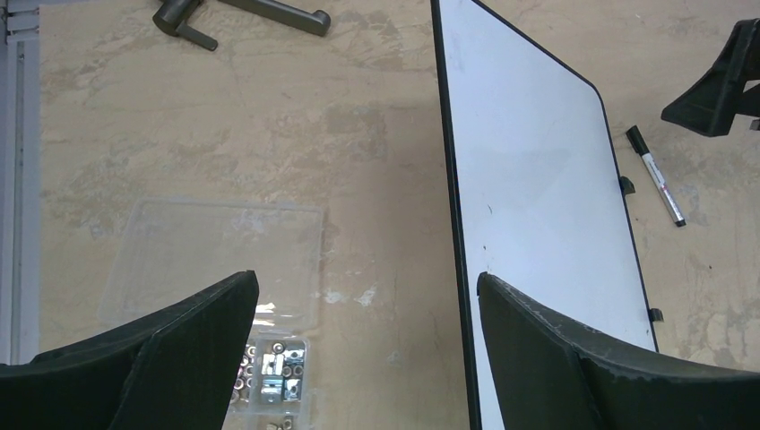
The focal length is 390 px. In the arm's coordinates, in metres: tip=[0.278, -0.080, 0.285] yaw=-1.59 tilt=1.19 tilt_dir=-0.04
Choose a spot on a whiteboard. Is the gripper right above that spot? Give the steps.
Whiteboard: pixel (539, 214)
Where the gripper would land: (359, 329)
Offset right in the picture: about 0.145 m
Offset up in the picture: about 0.084 m
Picture right, in the arm's axes = (cos(yaw), sin(yaw)) = (cos(-1.59), sin(-1.59)) = (-0.019, -1.000)
Picture up, in the arm's axes = (-sin(yaw), cos(yaw)) = (1.000, -0.019)
Move = offset right * picture right + offset up * picture up = 0.145 * (-0.019, -1.000) + 0.084 * (1.000, -0.019) = (0.081, -0.147) m
New position = tip + move = (0.278, -0.080) + (0.081, -0.147) = (0.359, -0.227) m
Length of the move = sqrt(0.081^2 + (-0.147)^2) = 0.168 m
Lined up (within 0.02 m)? 0.168 >= 0.02, so no
